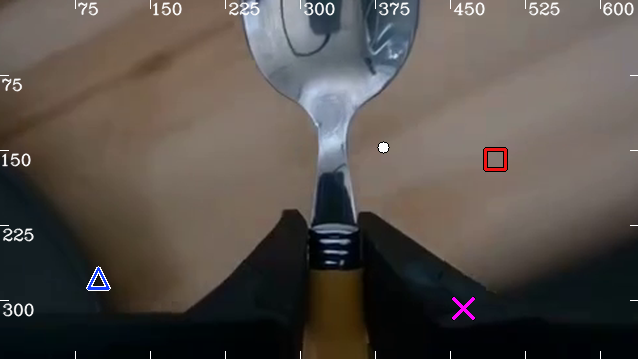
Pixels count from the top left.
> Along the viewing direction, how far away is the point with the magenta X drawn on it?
2.5 inches
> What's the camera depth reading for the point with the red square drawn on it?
6.2 inches
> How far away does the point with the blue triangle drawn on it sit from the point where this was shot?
6.4 inches
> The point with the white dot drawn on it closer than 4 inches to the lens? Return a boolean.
false
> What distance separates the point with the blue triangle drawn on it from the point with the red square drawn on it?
6.2 inches
